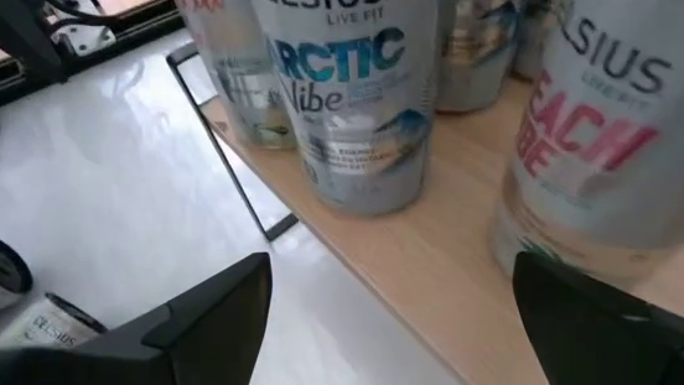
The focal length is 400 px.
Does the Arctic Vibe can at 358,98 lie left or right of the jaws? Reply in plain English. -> Relative to the gripper, the Arctic Vibe can at 358,98 is on the left.
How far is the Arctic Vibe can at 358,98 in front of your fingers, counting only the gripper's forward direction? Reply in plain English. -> The axial distance from the jaws to the Arctic Vibe can at 358,98 is 2.6 cm.
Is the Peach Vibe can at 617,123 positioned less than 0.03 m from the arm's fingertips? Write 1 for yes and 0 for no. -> 0
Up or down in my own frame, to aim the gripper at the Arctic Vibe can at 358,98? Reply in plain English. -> To aim directly at the Arctic Vibe can at 358,98, the end effector must shift, in its own frame, up.
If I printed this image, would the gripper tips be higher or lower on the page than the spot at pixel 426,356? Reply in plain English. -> The gripper tips are higher in the image.
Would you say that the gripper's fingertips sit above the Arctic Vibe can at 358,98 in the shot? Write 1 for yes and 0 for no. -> 0.
